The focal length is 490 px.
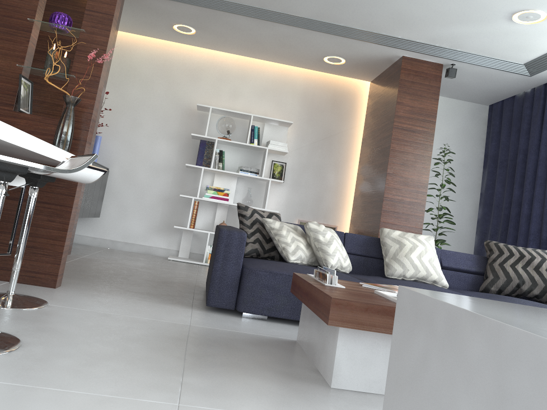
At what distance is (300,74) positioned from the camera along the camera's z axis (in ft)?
20.2

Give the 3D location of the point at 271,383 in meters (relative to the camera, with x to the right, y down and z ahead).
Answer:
(-0.01, 0.64, 1.85)

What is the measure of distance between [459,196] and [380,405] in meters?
4.94

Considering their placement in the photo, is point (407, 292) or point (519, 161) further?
point (519, 161)

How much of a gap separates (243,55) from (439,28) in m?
2.44

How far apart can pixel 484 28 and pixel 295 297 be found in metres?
2.96

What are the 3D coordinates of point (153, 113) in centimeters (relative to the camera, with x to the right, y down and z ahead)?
(-146, -111, 590)

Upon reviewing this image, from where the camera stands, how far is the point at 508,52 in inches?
182

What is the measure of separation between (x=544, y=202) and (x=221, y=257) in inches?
147

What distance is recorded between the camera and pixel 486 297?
3.64 meters

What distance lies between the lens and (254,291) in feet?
9.74

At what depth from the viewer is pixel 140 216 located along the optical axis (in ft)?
19.2

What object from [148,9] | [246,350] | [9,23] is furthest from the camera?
[148,9]

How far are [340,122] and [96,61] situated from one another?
3.80 m

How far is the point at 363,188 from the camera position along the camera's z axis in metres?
5.78

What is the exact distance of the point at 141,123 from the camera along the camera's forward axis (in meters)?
5.88

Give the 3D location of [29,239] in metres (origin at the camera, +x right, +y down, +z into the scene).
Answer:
(-1.41, 0.20, 2.89)

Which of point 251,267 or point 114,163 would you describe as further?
point 114,163

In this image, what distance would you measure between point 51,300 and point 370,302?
1677mm

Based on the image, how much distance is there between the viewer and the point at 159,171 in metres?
5.90

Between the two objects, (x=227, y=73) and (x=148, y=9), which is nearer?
(x=148, y=9)

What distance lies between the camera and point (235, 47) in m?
5.67

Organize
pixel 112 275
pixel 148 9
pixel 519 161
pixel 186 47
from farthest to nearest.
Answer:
pixel 186 47 > pixel 519 161 > pixel 148 9 > pixel 112 275
